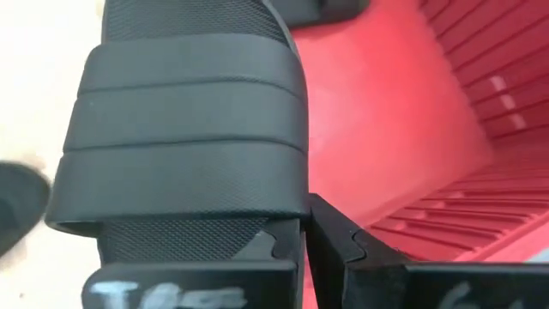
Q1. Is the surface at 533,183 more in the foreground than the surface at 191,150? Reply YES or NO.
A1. NO

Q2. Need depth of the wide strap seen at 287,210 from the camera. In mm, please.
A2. 83 mm

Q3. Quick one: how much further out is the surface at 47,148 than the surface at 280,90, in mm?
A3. 264 mm

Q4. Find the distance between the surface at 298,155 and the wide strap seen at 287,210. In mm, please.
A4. 21 mm

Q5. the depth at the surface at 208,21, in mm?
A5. 105 mm

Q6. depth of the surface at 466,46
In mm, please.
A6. 442 mm

